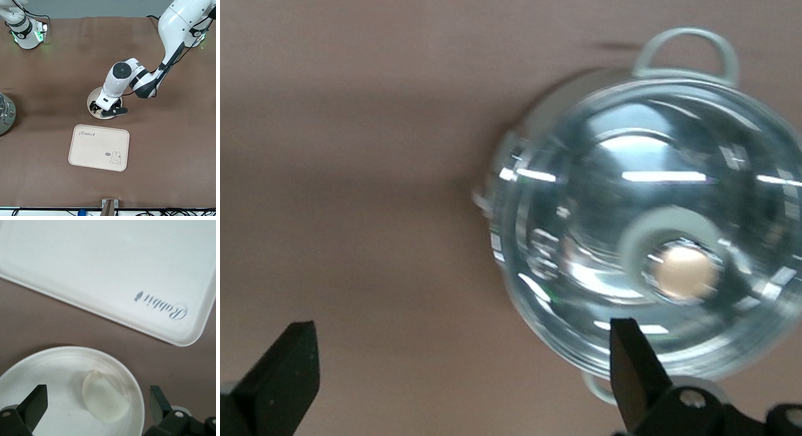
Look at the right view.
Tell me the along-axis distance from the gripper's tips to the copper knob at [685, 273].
That'd be 14.8 centimetres.
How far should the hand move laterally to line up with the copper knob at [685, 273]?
Close to 13.3 centimetres to the right.
